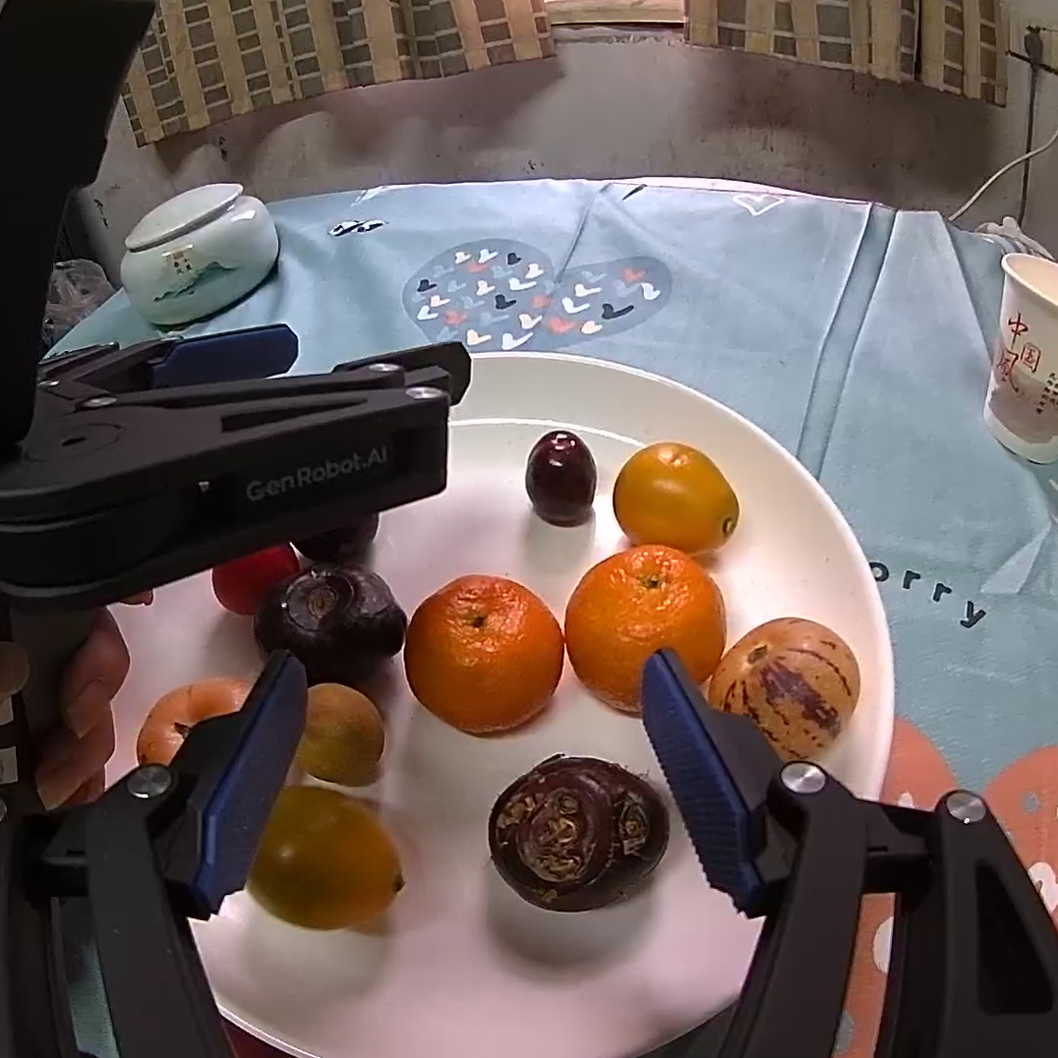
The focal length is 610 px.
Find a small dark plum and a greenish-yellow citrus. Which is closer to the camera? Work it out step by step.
Small dark plum: at (560, 480), depth ≈ 20.8 cm
Greenish-yellow citrus: at (324, 856), depth ≈ 11.7 cm
Comparison: 11.7 < 20.8
Answer: greenish-yellow citrus
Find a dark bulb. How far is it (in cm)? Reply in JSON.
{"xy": [577, 832], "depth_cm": 12.5}
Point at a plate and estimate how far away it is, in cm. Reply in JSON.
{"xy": [801, 493], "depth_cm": 18.1}
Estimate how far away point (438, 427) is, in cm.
10.5
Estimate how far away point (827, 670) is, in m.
0.125
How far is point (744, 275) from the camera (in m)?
0.327
